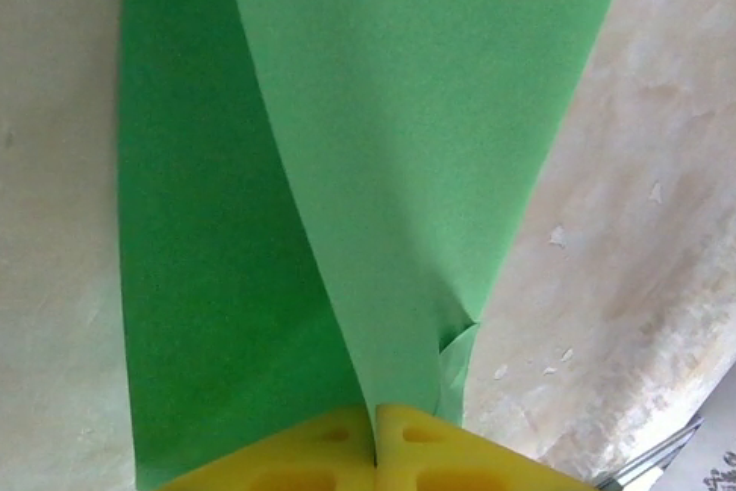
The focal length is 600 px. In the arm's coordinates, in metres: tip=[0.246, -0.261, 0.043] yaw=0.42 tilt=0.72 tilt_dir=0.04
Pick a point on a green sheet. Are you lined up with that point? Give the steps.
Green sheet: at (344, 93)
Going straight down, the gripper lands at: (281, 325)
Gap right in the picture ≈ 0.017 m
Gap up in the picture ≈ 0.042 m
Picture right, in the arm's axes = (cos(yaw), sin(yaw)) = (cos(0.42), sin(0.42)) = (0.913, 0.408)
Picture up, in the arm's axes = (-sin(yaw), cos(yaw)) = (-0.408, 0.913)
Move = gap right × picture right + gap up × picture up = 0.017 × (0.913, 0.408) + 0.042 × (-0.408, 0.913) = (-0.002, 0.045) m
New position = tip + move = (0.246, -0.261) + (-0.002, 0.045) = (0.244, -0.216) m
Distance to move = √((-0.002)² + 0.045²) = 0.045 m
Lined up (within 0.02 m)? 0.045 ≥ 0.02, so no
